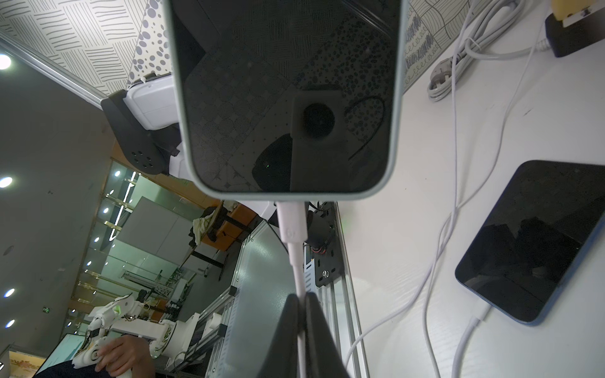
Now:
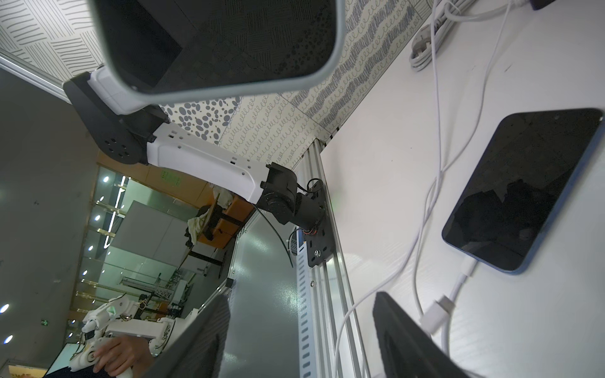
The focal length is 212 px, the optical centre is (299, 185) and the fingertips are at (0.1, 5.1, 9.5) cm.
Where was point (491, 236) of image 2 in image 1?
[501, 271]
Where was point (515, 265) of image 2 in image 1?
[531, 317]
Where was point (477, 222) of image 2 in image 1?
[488, 257]
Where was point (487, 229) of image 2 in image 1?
[498, 264]
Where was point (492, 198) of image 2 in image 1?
[504, 233]
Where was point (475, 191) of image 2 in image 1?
[488, 224]
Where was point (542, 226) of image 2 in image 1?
[560, 281]
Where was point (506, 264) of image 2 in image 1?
[521, 313]
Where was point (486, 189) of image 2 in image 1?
[498, 223]
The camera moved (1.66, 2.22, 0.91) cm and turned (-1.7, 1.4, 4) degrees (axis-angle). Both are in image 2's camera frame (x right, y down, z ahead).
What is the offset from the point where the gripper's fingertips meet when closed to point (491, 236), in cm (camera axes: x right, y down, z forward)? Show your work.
Match in image 1: (501, 271)
Lens distortion: small, but non-square pixels can throw off triangulation
Estimated depth ≈ 20.2 cm
Right of the camera ≈ 18.3 cm
Down from the camera ≈ 4.6 cm
From the fingertips = (right, down, depth) - fingertips = (18.3, 4.6, 20.2) - (0.1, 5.1, 9.5) = (18.2, -0.5, 10.7) cm
If I closed now, would that point be between the fingertips? no
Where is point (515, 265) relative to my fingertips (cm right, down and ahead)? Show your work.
Match in image 1: (531, 317)
Lens distortion: small, but non-square pixels can throw off triangulation
Estimated depth ≈ 17.9 cm
Right of the camera ≈ 18.3 cm
Down from the camera ≈ 6.4 cm
From the fingertips = (right, down, depth) - fingertips = (18.3, 6.4, 17.9) - (0.1, 5.1, 9.5) = (18.2, 1.3, 8.4) cm
If I closed now, would that point be between the fingertips? no
